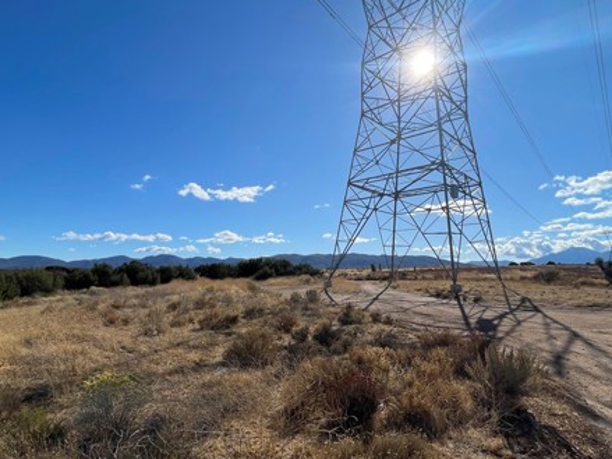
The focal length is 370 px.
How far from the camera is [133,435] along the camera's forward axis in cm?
362

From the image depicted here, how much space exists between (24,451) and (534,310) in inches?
666

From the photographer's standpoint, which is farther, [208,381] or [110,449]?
[208,381]

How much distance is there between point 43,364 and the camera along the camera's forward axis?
709cm

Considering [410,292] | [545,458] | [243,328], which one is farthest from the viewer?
[410,292]

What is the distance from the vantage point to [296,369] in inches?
272

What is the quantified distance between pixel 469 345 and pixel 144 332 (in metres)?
8.83

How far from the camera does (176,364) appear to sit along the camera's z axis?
7557mm

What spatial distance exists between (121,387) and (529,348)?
9096 mm

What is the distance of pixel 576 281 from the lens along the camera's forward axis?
96.2 ft

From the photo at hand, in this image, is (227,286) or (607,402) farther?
(227,286)

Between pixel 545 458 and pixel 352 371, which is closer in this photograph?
pixel 545 458

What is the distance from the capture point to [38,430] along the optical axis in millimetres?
4016

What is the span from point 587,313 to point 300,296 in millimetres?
12205

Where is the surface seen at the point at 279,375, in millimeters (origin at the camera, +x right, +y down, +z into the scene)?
(-485, 2733, 6665)

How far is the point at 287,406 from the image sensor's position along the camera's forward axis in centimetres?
507

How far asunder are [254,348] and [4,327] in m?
7.96

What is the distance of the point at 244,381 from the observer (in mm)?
6120

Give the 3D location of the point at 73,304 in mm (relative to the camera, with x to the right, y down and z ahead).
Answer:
(-10934, 3671, 17367)

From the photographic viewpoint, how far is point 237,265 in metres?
48.7

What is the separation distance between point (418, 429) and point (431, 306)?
1285cm

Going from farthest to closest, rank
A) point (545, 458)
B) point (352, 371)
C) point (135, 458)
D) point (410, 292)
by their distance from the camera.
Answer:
point (410, 292), point (352, 371), point (545, 458), point (135, 458)

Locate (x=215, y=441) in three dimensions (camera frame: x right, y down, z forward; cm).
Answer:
(-105, 249, 415)
